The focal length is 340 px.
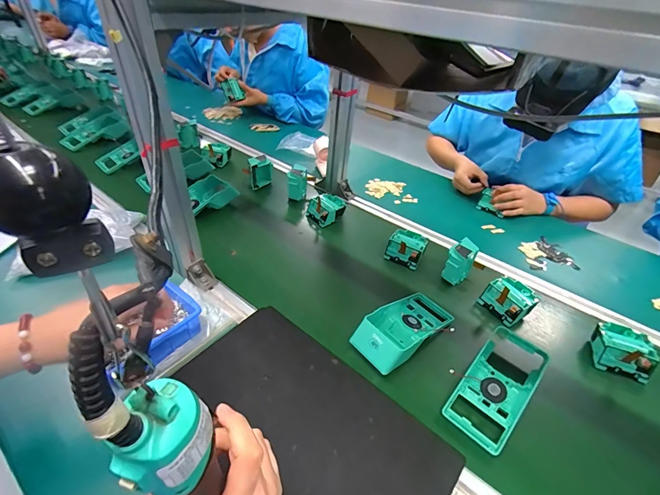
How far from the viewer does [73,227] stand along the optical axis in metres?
0.083

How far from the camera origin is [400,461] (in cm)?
39.1

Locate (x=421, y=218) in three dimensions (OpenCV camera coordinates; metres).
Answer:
(0.239, -0.075, 0.874)

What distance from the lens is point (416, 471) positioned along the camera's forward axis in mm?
384

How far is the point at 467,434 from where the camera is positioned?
0.443 metres

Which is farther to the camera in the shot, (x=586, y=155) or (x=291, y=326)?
(x=586, y=155)

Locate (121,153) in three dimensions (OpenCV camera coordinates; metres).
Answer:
(-0.581, -0.263, 0.934)

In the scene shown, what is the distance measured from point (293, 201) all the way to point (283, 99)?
0.593m

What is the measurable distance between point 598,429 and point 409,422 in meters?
0.270

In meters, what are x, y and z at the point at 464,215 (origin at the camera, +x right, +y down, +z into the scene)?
(0.353, -0.083, 0.881)

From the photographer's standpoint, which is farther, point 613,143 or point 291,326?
point 613,143

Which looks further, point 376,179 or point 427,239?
point 376,179

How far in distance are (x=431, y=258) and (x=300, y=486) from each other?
481 millimetres

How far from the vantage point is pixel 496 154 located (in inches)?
37.94

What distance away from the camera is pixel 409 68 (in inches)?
13.05

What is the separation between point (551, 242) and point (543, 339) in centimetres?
31.8

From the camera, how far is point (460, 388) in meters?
0.477

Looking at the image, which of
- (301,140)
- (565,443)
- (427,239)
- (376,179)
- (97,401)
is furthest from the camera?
(301,140)

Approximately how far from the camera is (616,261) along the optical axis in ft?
2.583

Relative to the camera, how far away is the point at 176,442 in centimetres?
14.7

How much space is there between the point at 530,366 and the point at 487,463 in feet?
0.591

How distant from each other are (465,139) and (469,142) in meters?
0.029

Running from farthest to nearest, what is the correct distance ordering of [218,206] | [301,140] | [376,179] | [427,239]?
[301,140]
[376,179]
[218,206]
[427,239]
